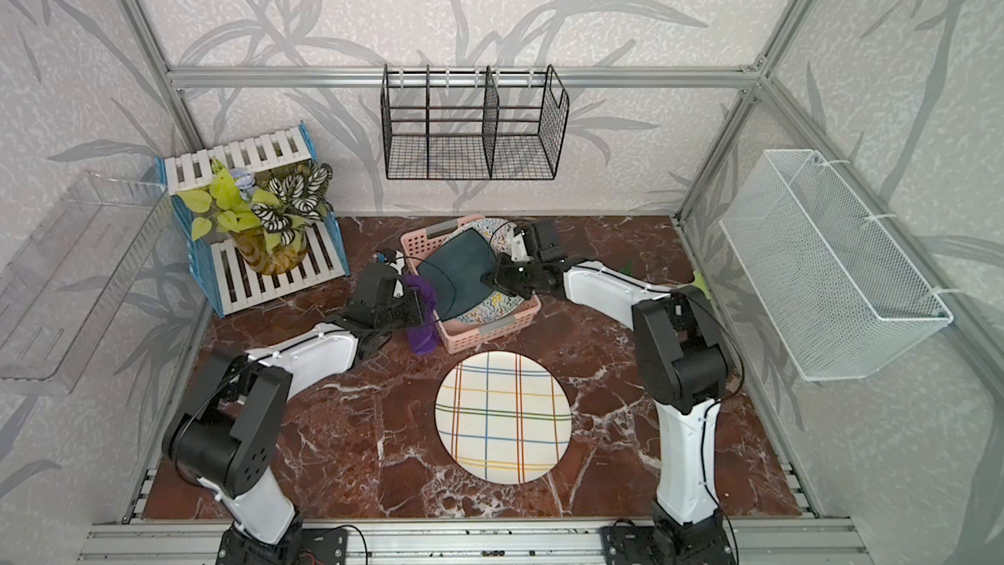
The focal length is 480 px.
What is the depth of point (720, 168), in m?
1.117
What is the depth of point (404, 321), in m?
0.845
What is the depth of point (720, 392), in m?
0.581
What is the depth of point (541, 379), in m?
0.942
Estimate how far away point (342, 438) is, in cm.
87.1
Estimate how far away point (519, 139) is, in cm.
112.1
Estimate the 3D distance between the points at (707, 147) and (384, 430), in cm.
96.4
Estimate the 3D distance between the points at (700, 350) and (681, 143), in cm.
70.6
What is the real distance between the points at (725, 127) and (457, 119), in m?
0.594
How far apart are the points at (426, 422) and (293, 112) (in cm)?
70.8
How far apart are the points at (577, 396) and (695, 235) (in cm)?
60.2
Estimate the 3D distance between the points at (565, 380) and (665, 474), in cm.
30.4
